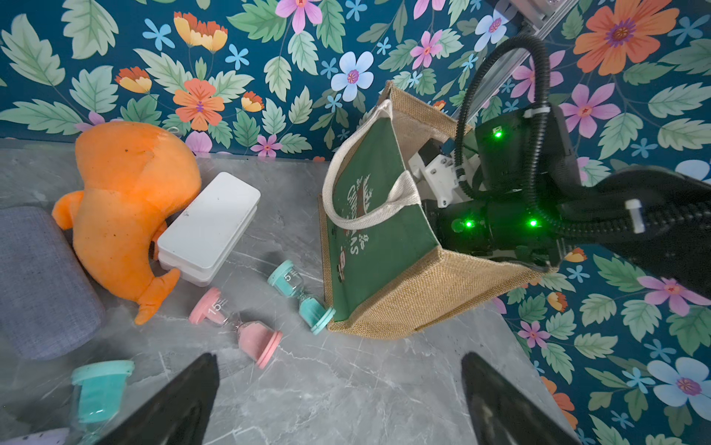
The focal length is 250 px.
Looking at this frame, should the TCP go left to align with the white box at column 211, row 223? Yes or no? yes
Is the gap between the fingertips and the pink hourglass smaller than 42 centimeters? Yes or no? yes
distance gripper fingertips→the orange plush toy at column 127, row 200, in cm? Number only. 30.6
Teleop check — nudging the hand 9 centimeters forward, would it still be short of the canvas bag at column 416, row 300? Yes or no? yes
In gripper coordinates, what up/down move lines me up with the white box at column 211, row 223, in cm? down: 5.6
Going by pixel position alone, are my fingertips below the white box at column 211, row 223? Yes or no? yes
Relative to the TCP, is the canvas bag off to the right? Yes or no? yes
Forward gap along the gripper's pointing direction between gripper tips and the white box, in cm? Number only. 22.4
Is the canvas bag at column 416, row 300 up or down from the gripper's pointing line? down
